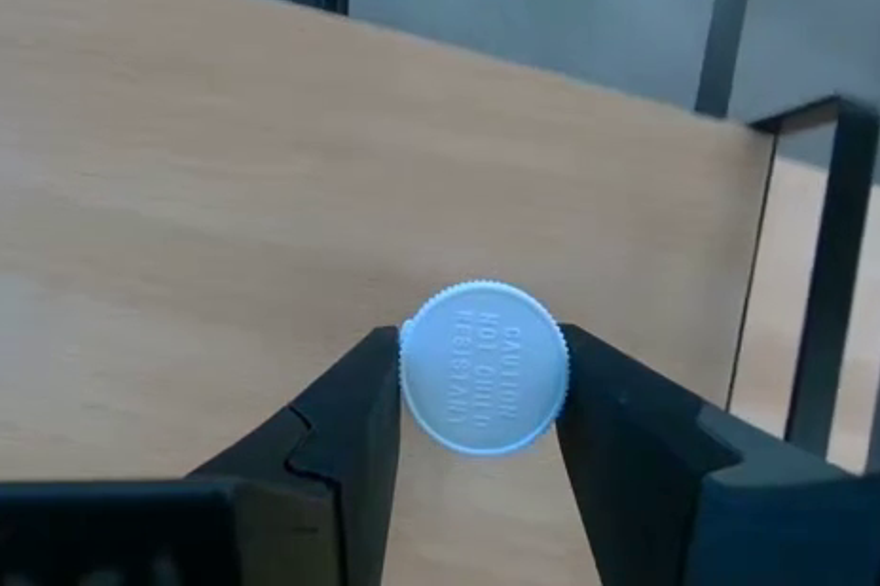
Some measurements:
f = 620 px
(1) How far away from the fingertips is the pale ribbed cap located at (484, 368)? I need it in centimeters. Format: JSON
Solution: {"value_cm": 1.6}
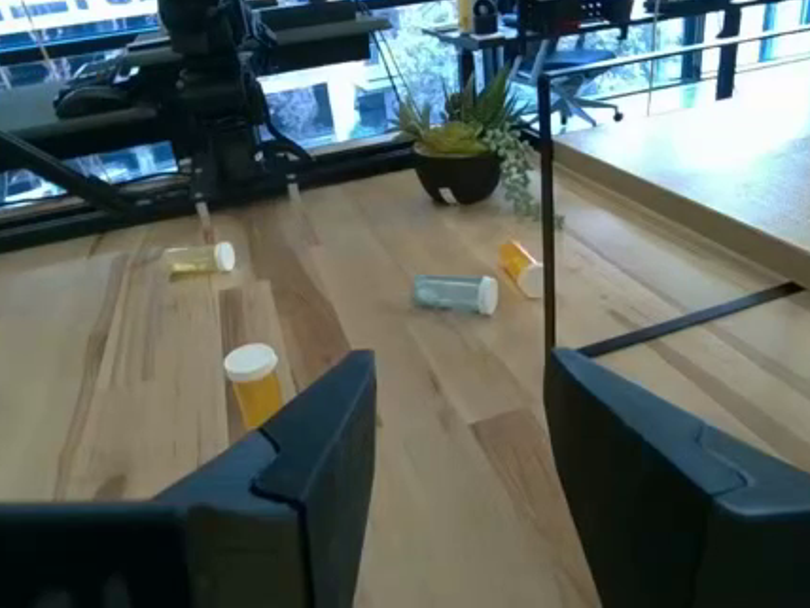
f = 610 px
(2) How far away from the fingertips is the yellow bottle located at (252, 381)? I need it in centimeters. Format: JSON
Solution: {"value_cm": 22.8}
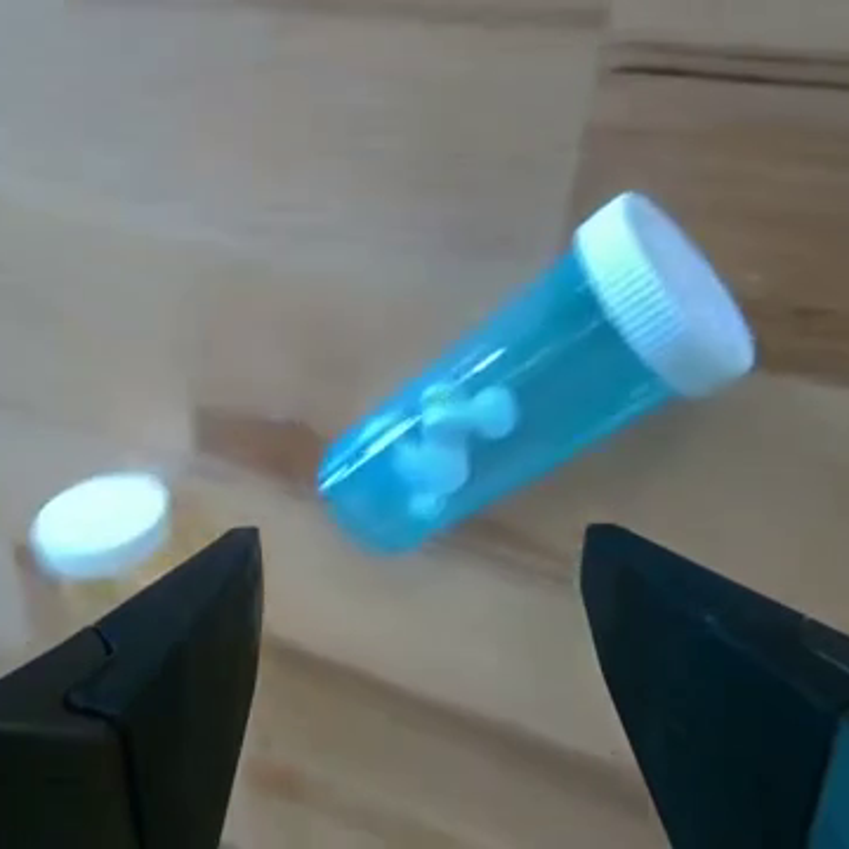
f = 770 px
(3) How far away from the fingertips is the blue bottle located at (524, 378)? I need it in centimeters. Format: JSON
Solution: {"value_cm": 2.8}
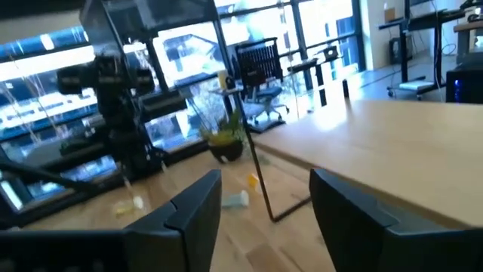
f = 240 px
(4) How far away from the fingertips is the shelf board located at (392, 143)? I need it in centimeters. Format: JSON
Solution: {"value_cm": 18.8}
